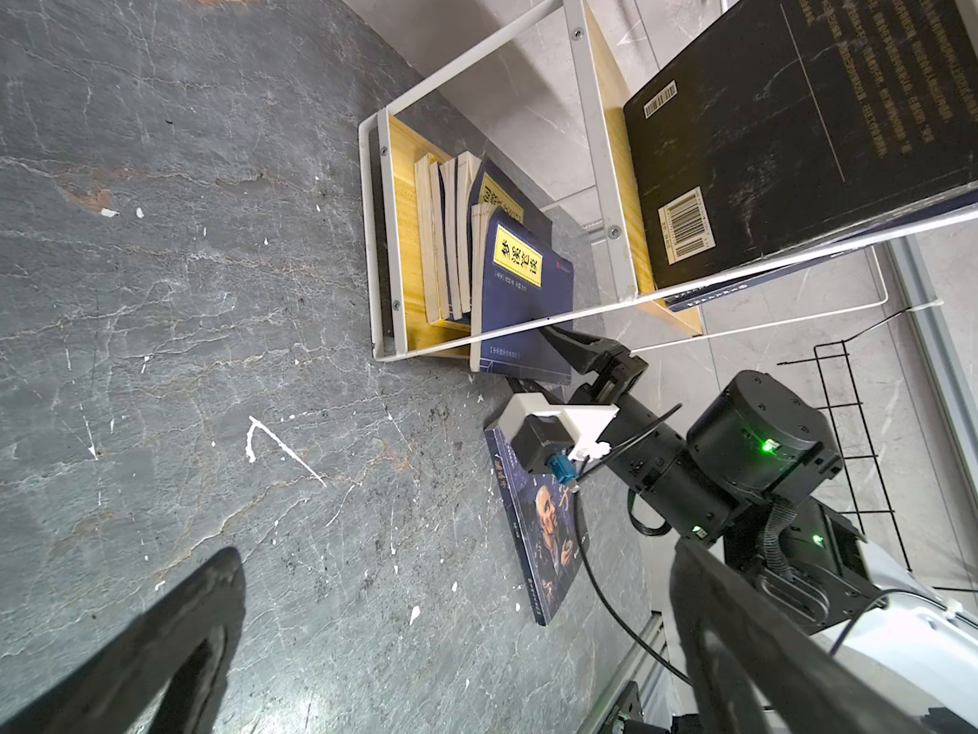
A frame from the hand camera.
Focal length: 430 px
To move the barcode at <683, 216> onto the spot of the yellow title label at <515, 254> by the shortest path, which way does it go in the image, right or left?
Left
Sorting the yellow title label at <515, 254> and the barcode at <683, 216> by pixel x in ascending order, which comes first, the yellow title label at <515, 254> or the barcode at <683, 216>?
The yellow title label
